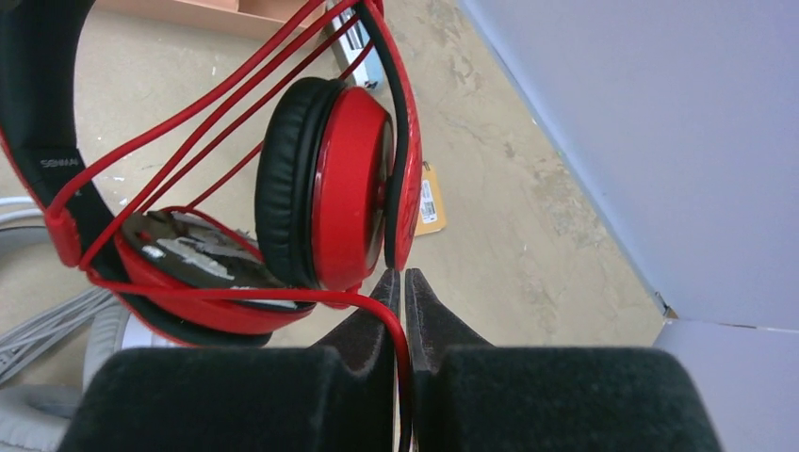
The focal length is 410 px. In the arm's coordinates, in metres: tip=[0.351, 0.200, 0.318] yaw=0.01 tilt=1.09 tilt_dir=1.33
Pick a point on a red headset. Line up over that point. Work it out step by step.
Red headset: at (339, 164)
Where the gripper would land: (277, 283)
Gap right in the image ≈ -0.025 m (measured parallel to the ground, though from here the point appears right of the landing spot)
Gap up in the image ≈ 0.039 m
Image right, in the arm's axes = (cos(yaw), sin(yaw)) = (cos(0.01), sin(0.01)) = (1.000, 0.010)
Image up, in the arm's axes = (-sin(yaw), cos(yaw)) = (-0.010, 1.000)
Move = gap right × image right + gap up × image up = -0.025 × (1.000, 0.010) + 0.039 × (-0.010, 1.000) = (-0.025, 0.039) m
Goal = tip + move = (0.351, 0.200) + (-0.025, 0.039) = (0.326, 0.239) m
Distance to move = √((-0.025)² + 0.039²) = 0.046 m
Lined up before moving (within 0.02 m)? 0.046 ≥ 0.02, so no
